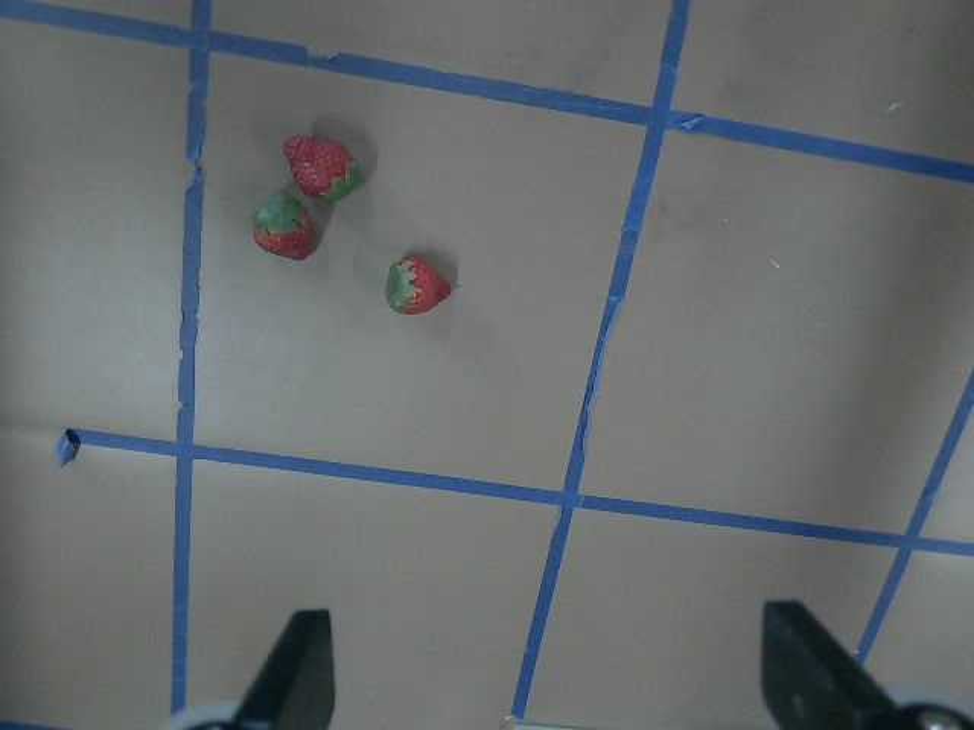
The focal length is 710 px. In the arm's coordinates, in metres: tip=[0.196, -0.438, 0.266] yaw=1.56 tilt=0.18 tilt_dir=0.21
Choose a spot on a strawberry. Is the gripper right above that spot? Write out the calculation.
Strawberry: at (323, 166)
Going straight down, the gripper lands at: (495, 342)
Error right in the picture: about -0.086 m
Error up in the picture: about 0.102 m
Picture right, in the arm's axes = (cos(yaw), sin(yaw)) = (cos(1.56), sin(1.56)) = (0.011, 1.000)
Picture up, in the arm's axes = (-sin(yaw), cos(yaw)) = (-1.000, 0.011)
Move = error right * picture right + error up * picture up = -0.086 * (0.011, 1.000) + 0.102 * (-1.000, 0.011) = (-0.103, -0.085) m
Goal = tip + move = (0.196, -0.438) + (-0.103, -0.085) = (0.093, -0.523) m
Length of the move = sqrt((-0.103)^2 + (-0.085)^2) = 0.134 m
Lined up (within 0.02 m)? 0.134 >= 0.02, so no
